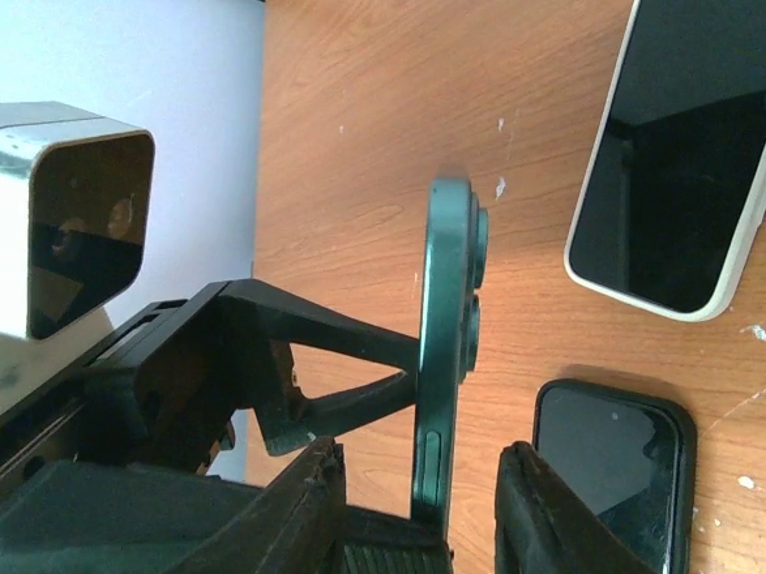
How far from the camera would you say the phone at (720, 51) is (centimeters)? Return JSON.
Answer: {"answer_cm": 19.1}
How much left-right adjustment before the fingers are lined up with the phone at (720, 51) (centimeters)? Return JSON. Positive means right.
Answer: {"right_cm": 11.2}
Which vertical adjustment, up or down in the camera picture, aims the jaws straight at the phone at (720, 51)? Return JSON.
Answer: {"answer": "up"}
